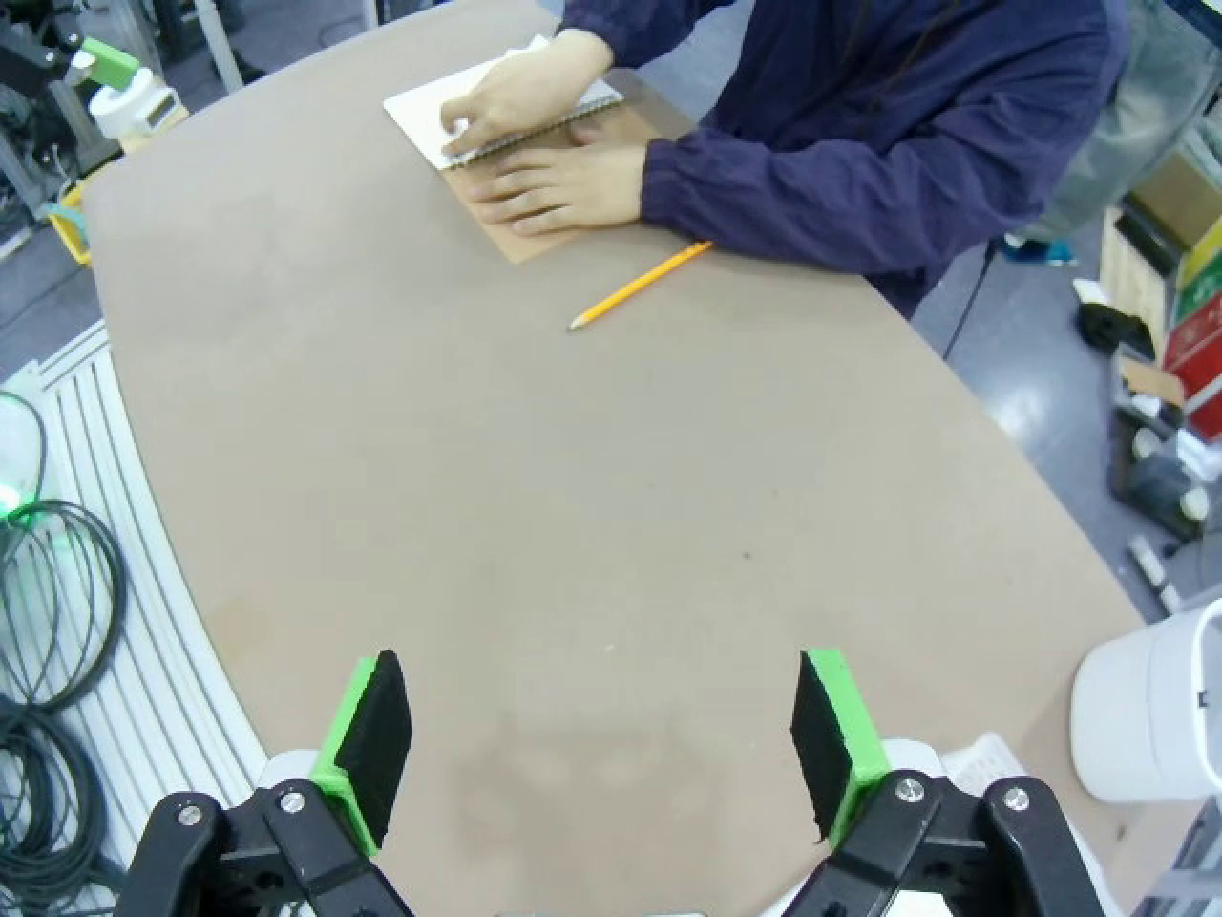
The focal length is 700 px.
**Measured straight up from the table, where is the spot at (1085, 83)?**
It's 0.216m up.

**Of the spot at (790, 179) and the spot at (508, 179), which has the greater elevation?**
It's the spot at (790, 179).

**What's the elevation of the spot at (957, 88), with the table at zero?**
It's 0.149m up.

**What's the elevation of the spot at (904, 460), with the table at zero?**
It's 0.000m up.

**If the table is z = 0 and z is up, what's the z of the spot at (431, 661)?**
Its height is 0.000m.

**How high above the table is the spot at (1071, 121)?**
Its height is 0.182m.

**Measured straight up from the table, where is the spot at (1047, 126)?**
Its height is 0.172m.

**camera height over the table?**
The camera is at 0.443m.

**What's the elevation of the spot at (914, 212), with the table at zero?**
Its height is 0.080m.

